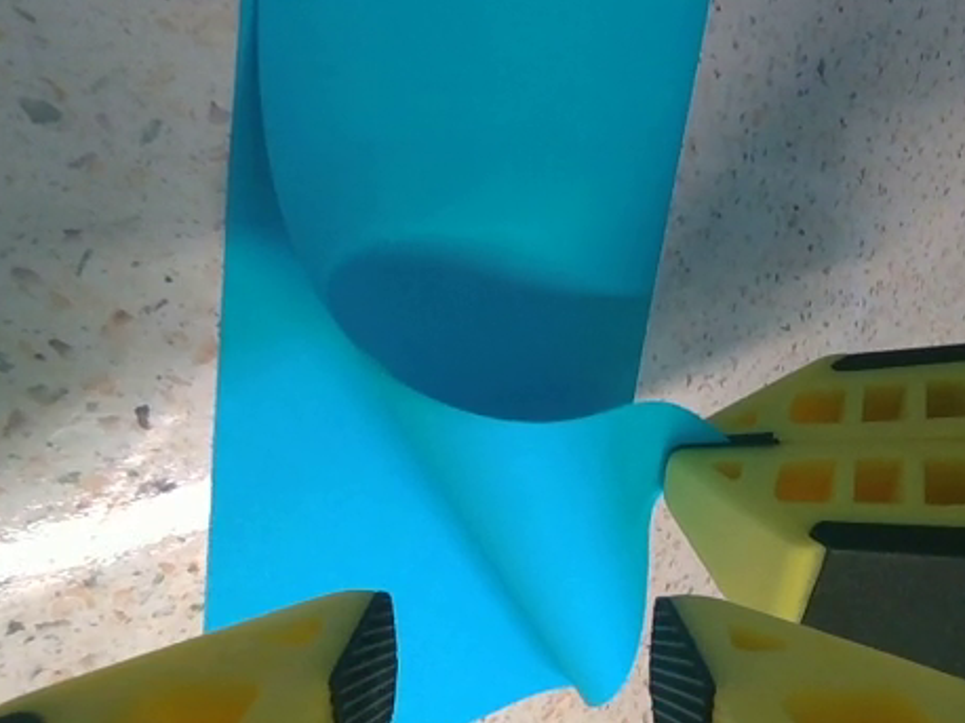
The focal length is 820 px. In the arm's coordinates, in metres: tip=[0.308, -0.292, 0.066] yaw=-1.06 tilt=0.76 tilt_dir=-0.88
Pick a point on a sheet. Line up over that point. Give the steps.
Sheet: pixel (470, 142)
Going straight down, the gripper lands at: (289, 454)
Gap right in the image ≈ 0.038 m
Gap up in the image ≈ 0.046 m
Image right, in the arm's axes = (cos(yaw), sin(yaw)) = (cos(-1.06), sin(-1.06)) = (0.489, -0.872)
Image up, in the arm's axes = (-sin(yaw), cos(yaw)) = (0.872, 0.489)
Move = gap right × image right + gap up × image up = 0.038 × (0.489, -0.872) + 0.046 × (0.872, 0.489) = (0.059, -0.011) m
Target = tip + move = (0.308, -0.292) + (0.059, -0.011) = (0.367, -0.303) m
Distance to move = √(0.059² + (-0.011)²) = 0.060 m
Lined up to begin with (within 0.02 m)? 0.060 ≥ 0.02, so no
